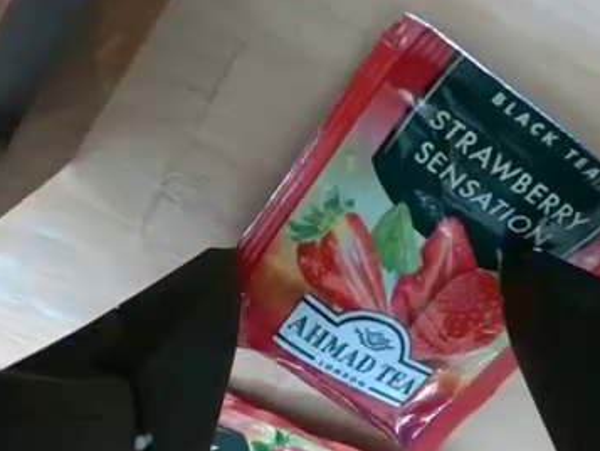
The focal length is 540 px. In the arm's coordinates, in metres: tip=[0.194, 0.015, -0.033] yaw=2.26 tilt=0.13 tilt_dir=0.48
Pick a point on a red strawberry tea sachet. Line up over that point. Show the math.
Red strawberry tea sachet: pixel (452, 258)
Where the gripper would land: (372, 259)
Error right in the picture ≈ 0.015 m
Error up in the picture ≈ 0.004 m
Picture right, in the arm's axes = (cos(yaw), sin(yaw)) = (cos(2.26), sin(2.26)) = (-0.636, 0.772)
Picture up, in the arm's axes = (-sin(yaw), cos(yaw)) = (-0.772, -0.636)
Move = error right * picture right + error up * picture up = 0.015 * (-0.636, 0.772) + 0.004 * (-0.772, -0.636) = (-0.013, 0.009) m
Target = tip + move = (0.194, 0.015) + (-0.013, 0.009) = (0.181, 0.024) m
Distance to move = sqrt((-0.013)^2 + 0.009^2) = 0.016 m
Already lined up (within 0.02 m)? 0.016 < 0.02, so yes
